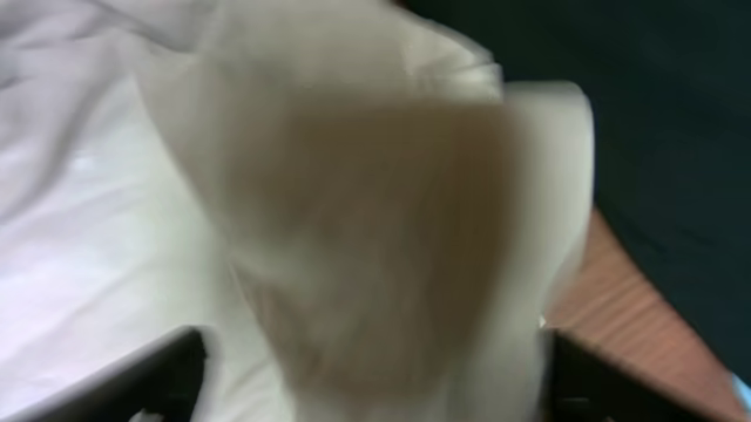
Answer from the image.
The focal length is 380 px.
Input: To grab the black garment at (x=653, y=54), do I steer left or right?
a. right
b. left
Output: a. right
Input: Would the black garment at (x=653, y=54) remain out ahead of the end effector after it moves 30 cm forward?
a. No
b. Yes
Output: a. No
